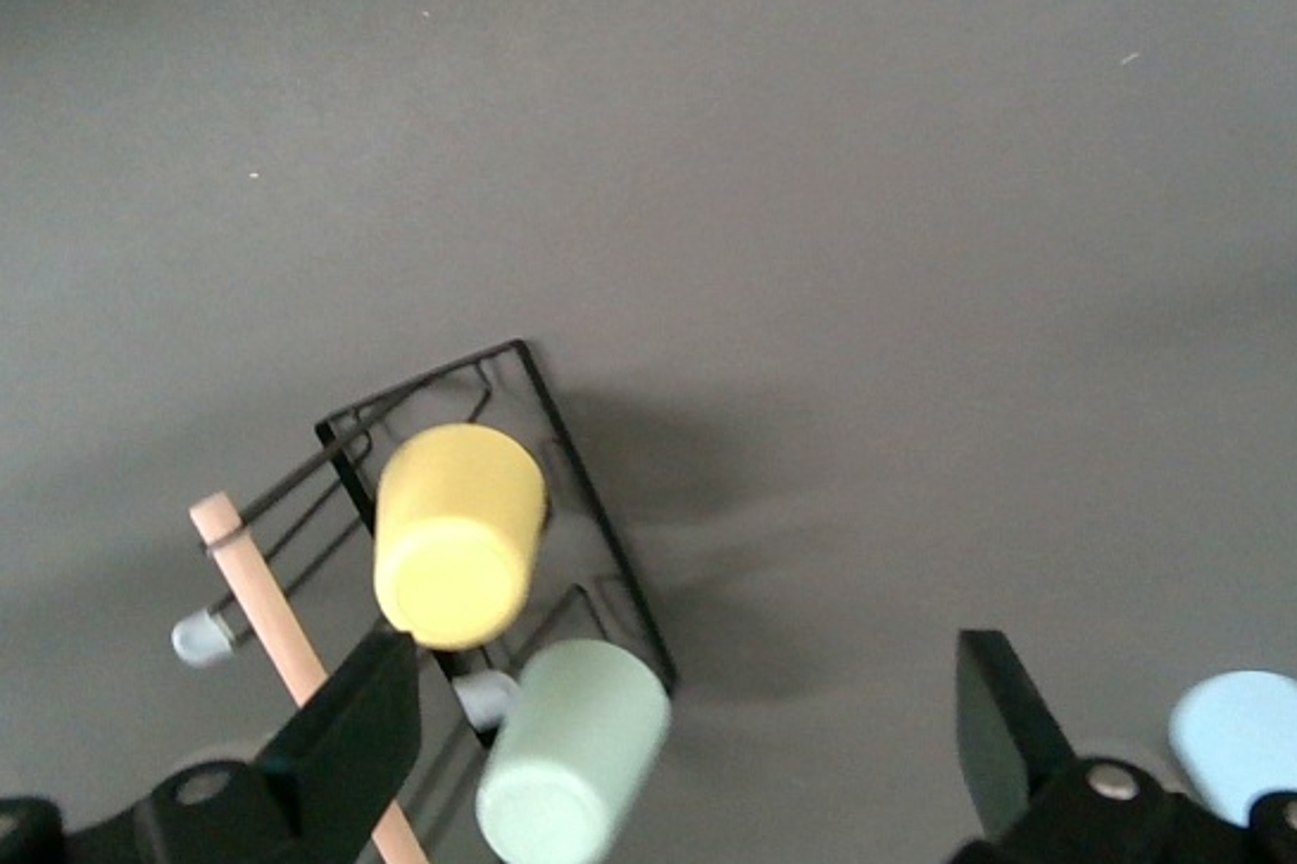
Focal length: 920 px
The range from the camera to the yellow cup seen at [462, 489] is 38.0 cm.
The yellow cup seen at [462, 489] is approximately 6.5 cm in width.
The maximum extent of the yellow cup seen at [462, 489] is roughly 10.1 cm.
